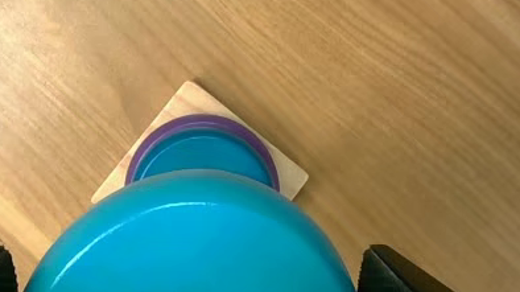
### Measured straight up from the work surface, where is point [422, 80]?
0 millimeters

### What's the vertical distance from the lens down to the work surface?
290 millimeters

